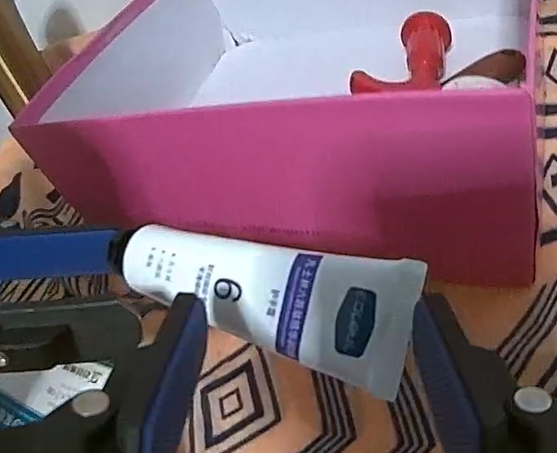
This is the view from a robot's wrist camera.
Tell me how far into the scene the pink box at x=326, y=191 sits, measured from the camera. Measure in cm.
around 19.9 centimetres
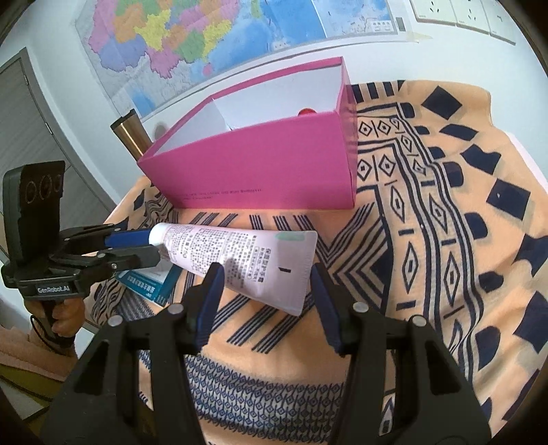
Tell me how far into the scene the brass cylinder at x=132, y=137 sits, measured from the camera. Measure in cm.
around 44.4 centimetres
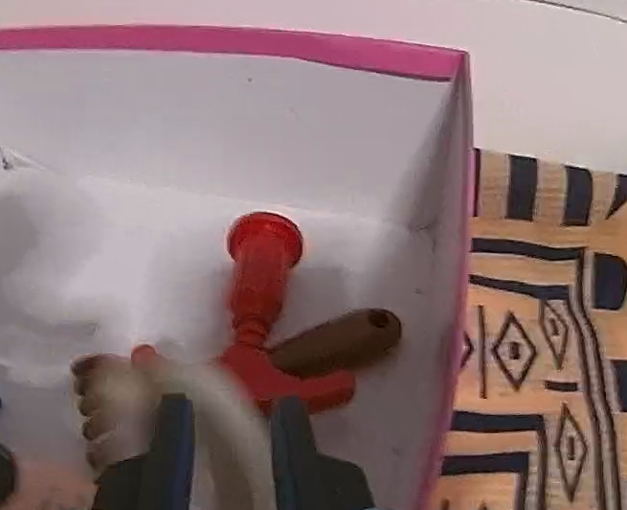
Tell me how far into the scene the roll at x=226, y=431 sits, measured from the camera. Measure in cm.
around 12.1 centimetres
